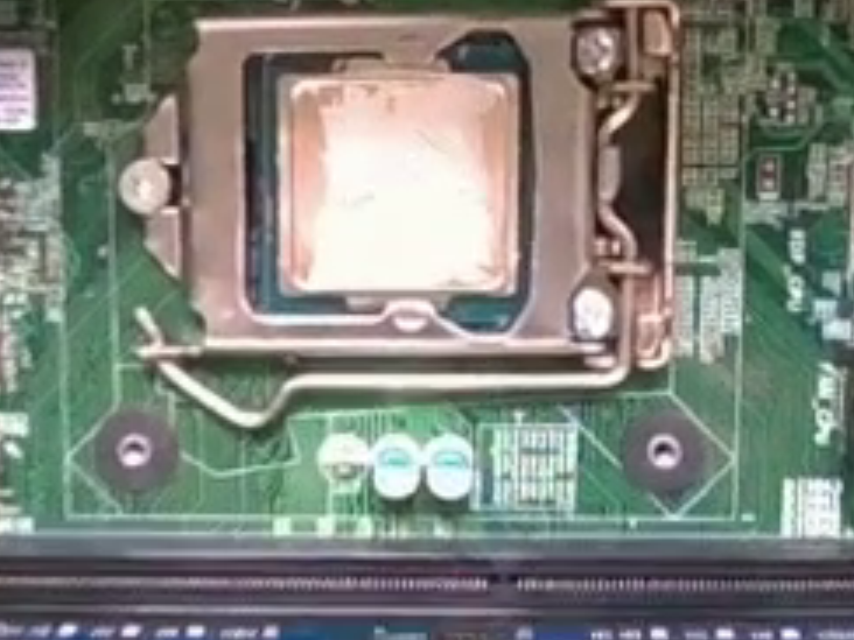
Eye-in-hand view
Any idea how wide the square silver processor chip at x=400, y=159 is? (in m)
0.032 metres, roughly.
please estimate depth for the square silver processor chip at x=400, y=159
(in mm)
187 millimetres from the camera.
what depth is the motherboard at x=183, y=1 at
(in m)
The depth is 0.190 metres.
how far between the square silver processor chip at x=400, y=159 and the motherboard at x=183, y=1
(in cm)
approx 3.7 centimetres
